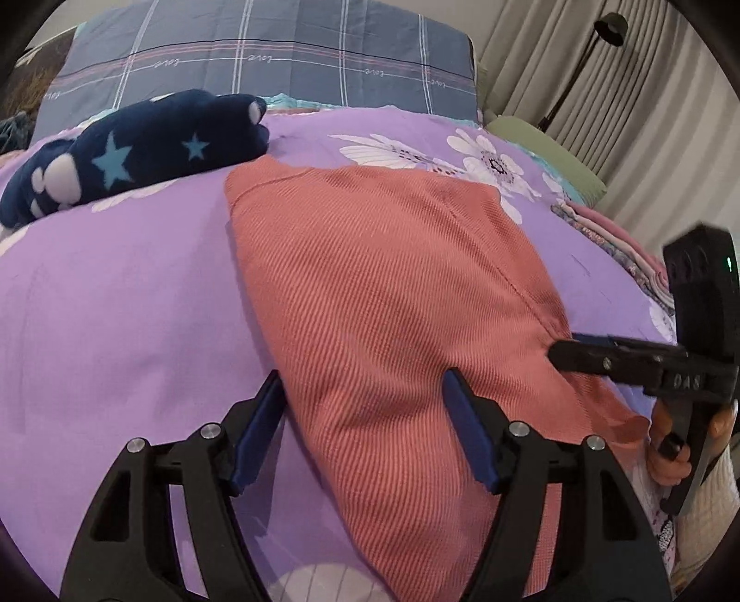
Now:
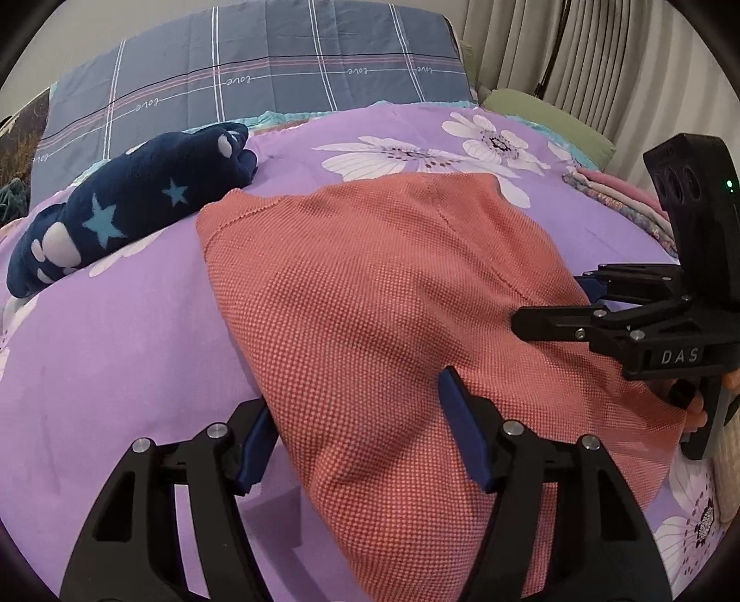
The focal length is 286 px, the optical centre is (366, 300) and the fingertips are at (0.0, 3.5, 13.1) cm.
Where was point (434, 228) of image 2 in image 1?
[444, 220]
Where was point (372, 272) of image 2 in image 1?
[389, 248]
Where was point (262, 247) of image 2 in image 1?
[289, 210]
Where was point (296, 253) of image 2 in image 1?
[320, 220]
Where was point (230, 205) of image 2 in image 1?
[262, 168]
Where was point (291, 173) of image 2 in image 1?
[309, 152]
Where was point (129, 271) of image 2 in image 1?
[138, 211]
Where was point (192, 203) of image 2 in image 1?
[209, 160]
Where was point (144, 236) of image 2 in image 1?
[152, 183]
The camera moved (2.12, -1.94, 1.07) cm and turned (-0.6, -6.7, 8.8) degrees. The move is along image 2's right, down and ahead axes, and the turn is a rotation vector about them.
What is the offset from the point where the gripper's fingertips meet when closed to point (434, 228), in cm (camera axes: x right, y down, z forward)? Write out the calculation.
Match in image 1: (444, 220)
Lens distortion: small
Corrected for the turn = (444, 220) rotated by (0.6, 6.7, -8.8) degrees = (467, 200)
Shift in x = 467 - 434 = 33 px
Pixels from centre = 467 - 366 = 101 px
Depth = (focal length × move right - pixels from centre × move ahead) / shift = (286 × 2.12 - 101 × 1.07) / 33 = (606.32 - 108.07) / 33 = 498.25 / 33 = 15.1 cm
Right of the camera ≈ 3.7 cm
Down from the camera ≈ -4.0 cm
From the fingertips = (right, down, depth) - fingertips = (3.7, -4.0, 15.1) - (0.0, 3.5, 13.1) = (3.7, -7.5, 2.0) cm
Would the fingertips close on that exact spot? no
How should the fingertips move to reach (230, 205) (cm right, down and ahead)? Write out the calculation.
Match in image 1: (262, 168)
Lens distortion: noticeable, but triangulation still works here
Corrected for the turn = (262, 168) rotated by (0.6, 6.7, -8.8) degrees = (280, 184)
Shift in x = 280 - 230 = 50 px
Pixels from centre = 280 - 366 = -86 px
Depth = (focal length × move right - pixels from centre × move ahead) / shift = (286 × 2.12 - (-86) × 1.07) / 50 = (606.32 - (-92.02)) / 50 = 698.34 / 50 = 14.0 cm
Right of the camera ≈ -7.6 cm
Down from the camera ≈ -5.3 cm
From the fingertips = (right, down, depth) - fingertips = (-7.6, -5.3, 14.0) - (0.0, 3.5, 13.1) = (-7.6, -8.8, 0.9) cm
Would the fingertips close on that exact spot? no
